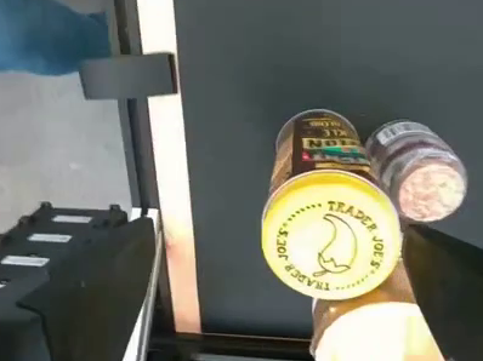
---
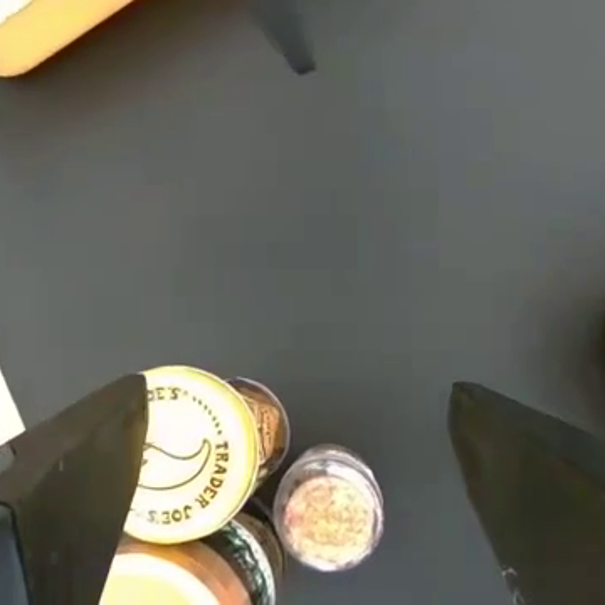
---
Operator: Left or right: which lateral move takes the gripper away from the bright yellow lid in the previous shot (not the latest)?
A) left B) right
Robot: A)
